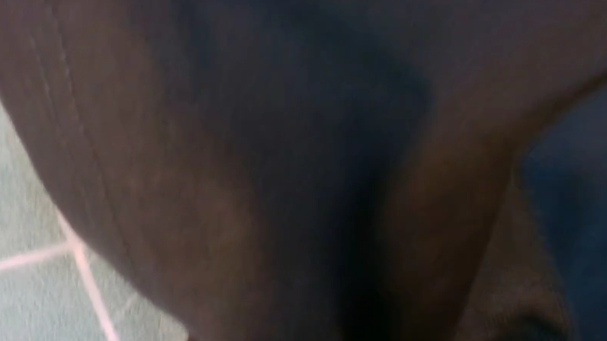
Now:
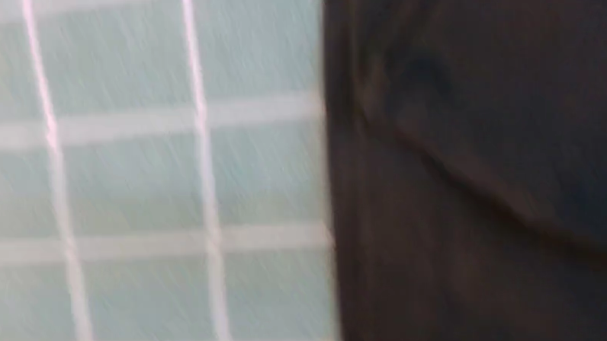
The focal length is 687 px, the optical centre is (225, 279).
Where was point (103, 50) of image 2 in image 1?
out of view
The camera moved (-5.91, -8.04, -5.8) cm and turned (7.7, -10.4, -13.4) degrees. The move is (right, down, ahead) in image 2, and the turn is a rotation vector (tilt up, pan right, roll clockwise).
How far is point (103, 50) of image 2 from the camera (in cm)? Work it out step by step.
In image 1: out of view, so can't triangulate
Depth: about 19.7 cm
